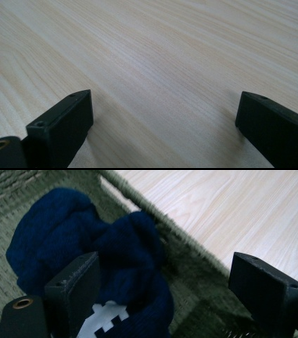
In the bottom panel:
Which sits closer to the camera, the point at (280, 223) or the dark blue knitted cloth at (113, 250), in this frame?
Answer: The dark blue knitted cloth at (113, 250).
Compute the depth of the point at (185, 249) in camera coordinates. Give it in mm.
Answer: About 149 millimetres.
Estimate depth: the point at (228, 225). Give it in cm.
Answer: About 27.2 centimetres.
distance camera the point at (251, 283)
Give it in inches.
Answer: About 3.1 inches.
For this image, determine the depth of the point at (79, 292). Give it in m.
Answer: About 0.072 metres.
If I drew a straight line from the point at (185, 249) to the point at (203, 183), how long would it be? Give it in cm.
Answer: About 20.3 centimetres.
